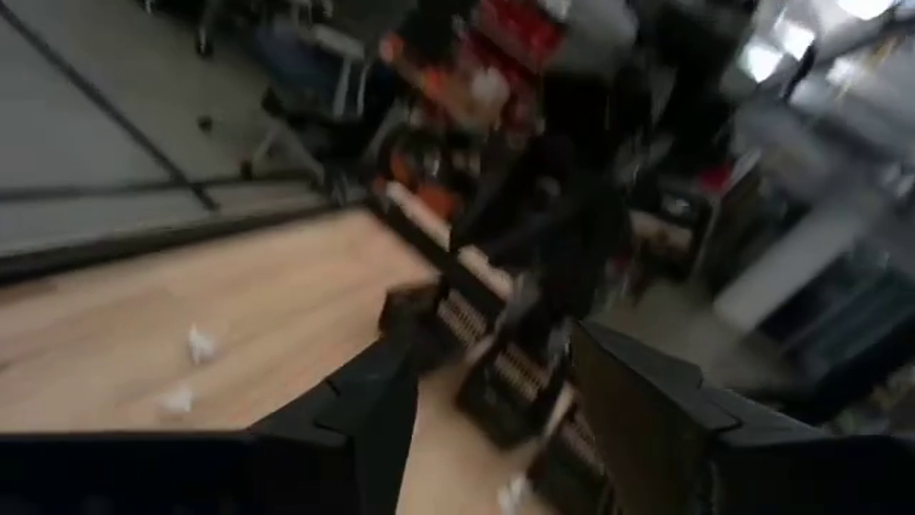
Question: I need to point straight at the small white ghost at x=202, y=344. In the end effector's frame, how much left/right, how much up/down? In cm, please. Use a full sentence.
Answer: The gripper should go 24 cm to the left and 15 cm down.

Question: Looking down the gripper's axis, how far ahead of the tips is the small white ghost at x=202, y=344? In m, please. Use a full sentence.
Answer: Ignoring sideways offset, the small white ghost at x=202, y=344 is ahead of the fingertips along the gripper's pointing direction by 0.26 m.

